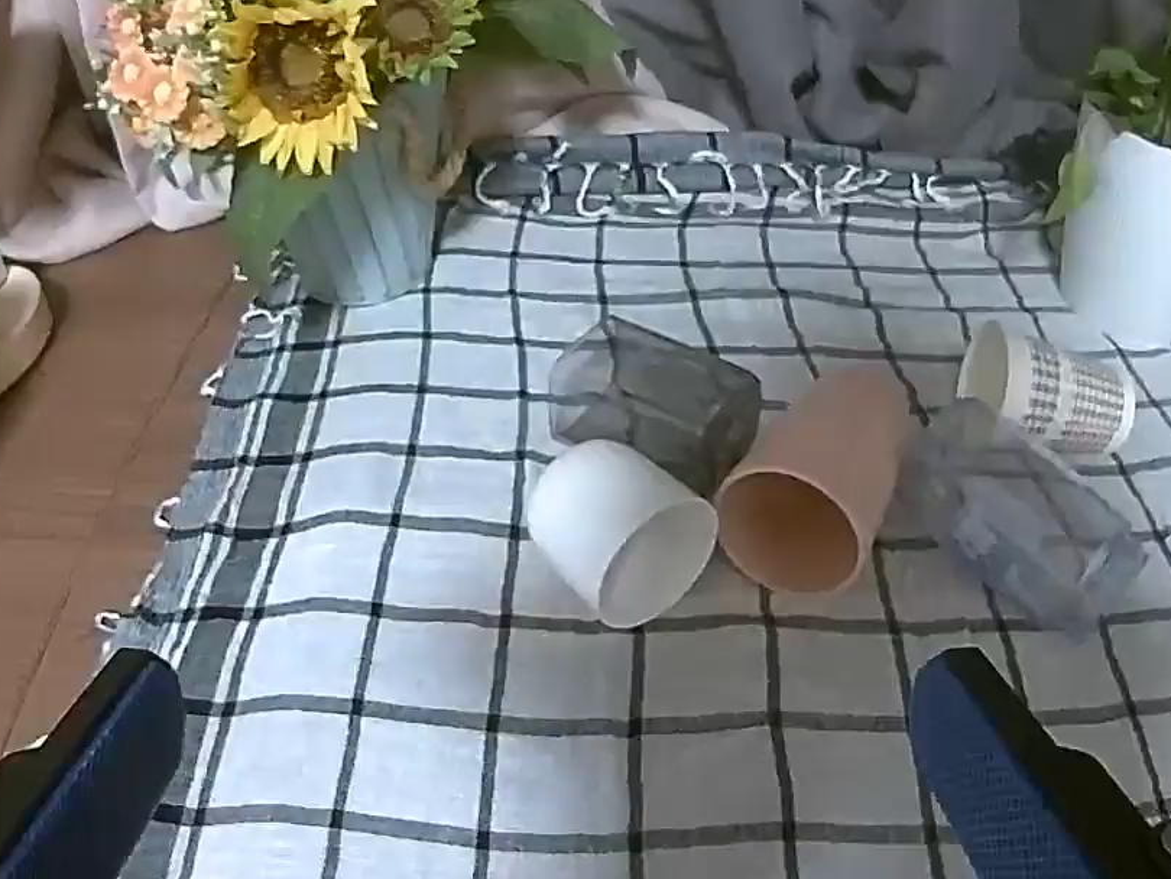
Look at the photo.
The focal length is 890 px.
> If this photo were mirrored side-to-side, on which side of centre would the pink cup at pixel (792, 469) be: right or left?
Left
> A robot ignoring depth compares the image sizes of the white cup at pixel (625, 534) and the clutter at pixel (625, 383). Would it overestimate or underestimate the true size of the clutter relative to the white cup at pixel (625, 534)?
Underestimate
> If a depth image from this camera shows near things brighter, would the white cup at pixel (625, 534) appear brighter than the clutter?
Yes
